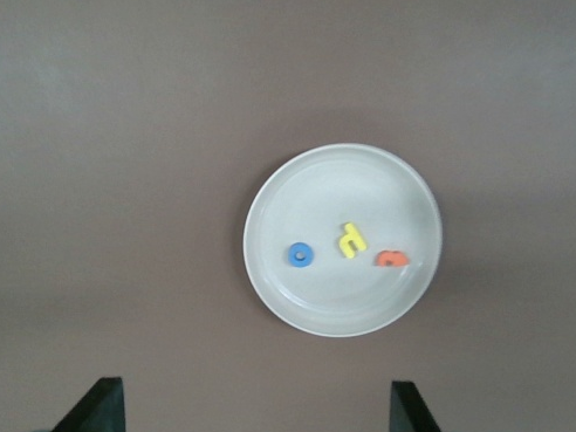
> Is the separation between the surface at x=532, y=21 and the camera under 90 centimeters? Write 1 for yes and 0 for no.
1
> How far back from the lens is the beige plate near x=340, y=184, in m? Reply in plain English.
The beige plate near x=340, y=184 has a depth from the camera of 0.457 meters.
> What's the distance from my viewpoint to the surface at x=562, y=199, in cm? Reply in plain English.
The estimated depth of the surface at x=562, y=199 from the camera is 47.6 centimeters.
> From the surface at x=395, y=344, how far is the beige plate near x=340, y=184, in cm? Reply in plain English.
The actual distance between the surface at x=395, y=344 and the beige plate near x=340, y=184 is close to 19.1 centimeters.
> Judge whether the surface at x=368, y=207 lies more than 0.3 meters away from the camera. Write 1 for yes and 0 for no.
1
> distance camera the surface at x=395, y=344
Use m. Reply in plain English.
Along the camera's viewing axis, the surface at x=395, y=344 is 0.498 meters out.
